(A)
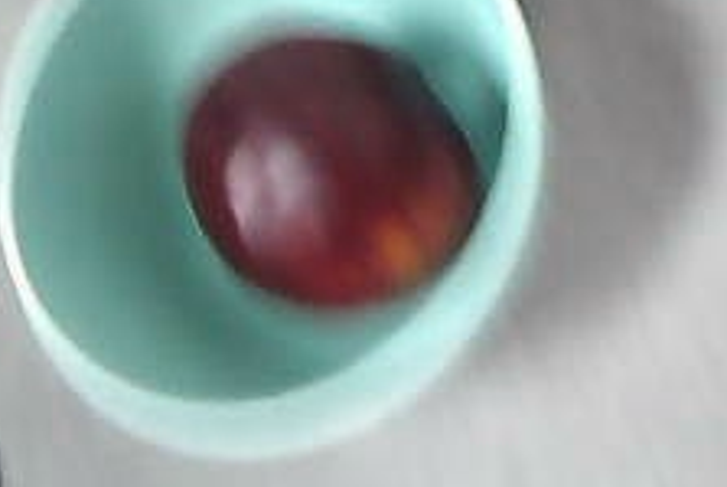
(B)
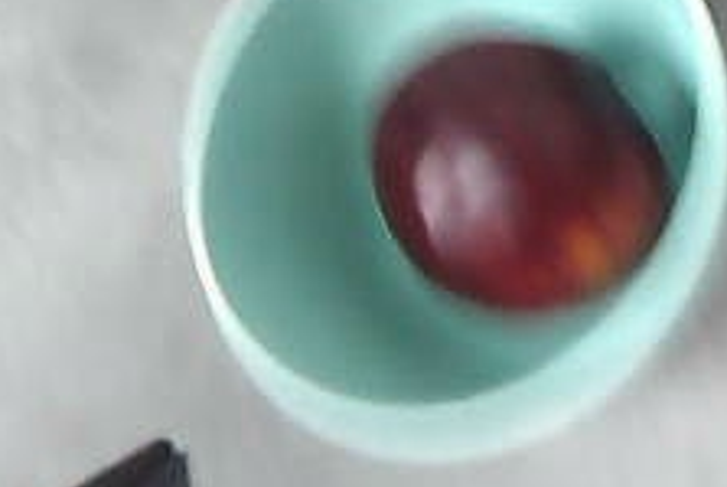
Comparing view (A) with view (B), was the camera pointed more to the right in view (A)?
Yes

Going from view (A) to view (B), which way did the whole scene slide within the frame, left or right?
Right

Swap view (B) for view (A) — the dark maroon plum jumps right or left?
Left

